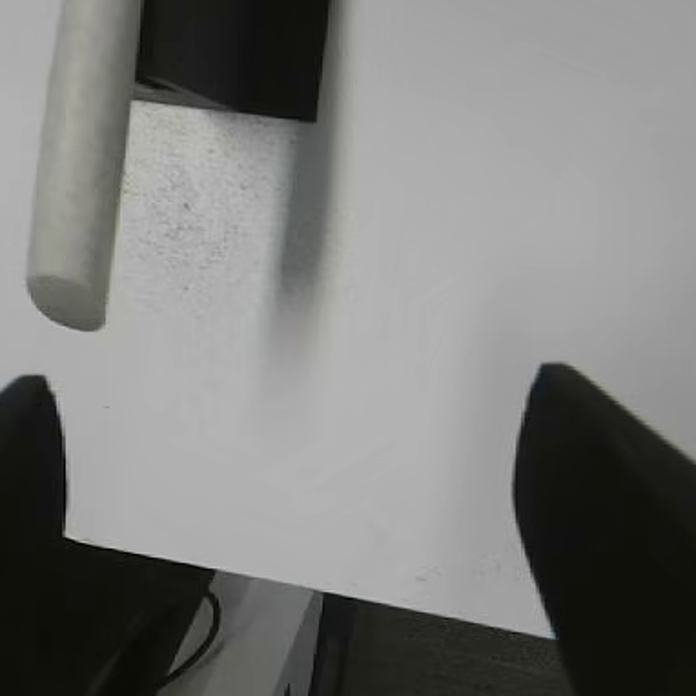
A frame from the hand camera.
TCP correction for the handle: 2 inches to the left, 1 inch up
